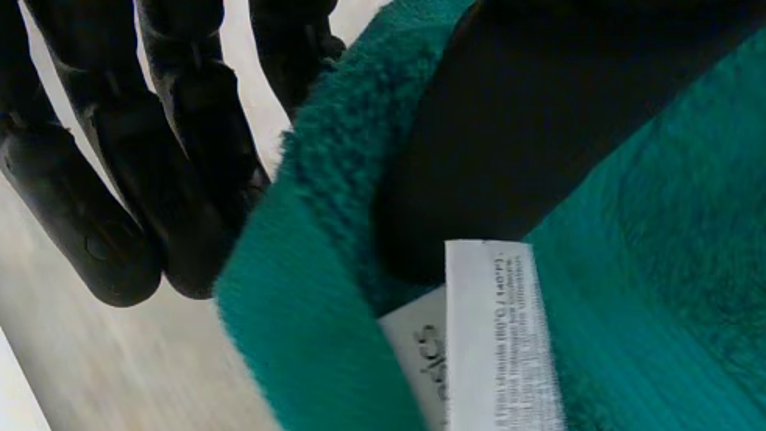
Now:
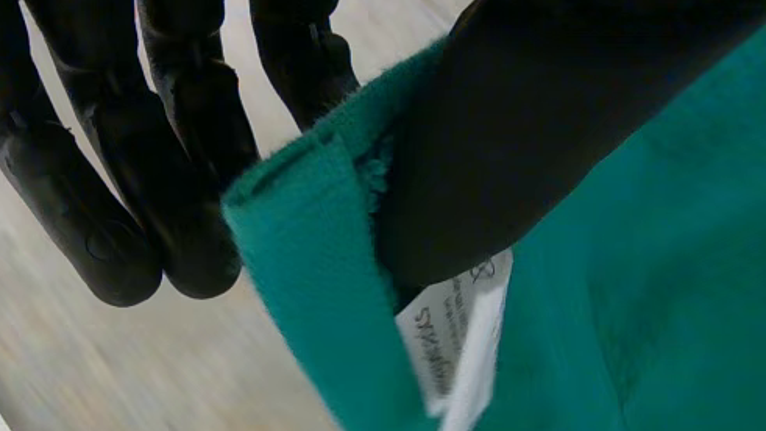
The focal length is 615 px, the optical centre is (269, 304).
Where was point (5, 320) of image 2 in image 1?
out of view
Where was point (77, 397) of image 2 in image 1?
out of view
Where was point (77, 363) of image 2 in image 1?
out of view
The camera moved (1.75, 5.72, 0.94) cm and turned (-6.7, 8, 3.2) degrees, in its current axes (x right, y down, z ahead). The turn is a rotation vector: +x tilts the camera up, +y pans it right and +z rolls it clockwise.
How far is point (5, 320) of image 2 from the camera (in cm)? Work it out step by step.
Match in image 1: out of view, so can't triangulate
Depth ≈ 62.7 cm
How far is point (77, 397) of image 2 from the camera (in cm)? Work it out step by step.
Match in image 1: out of view, so can't triangulate
Depth ≈ 59.4 cm
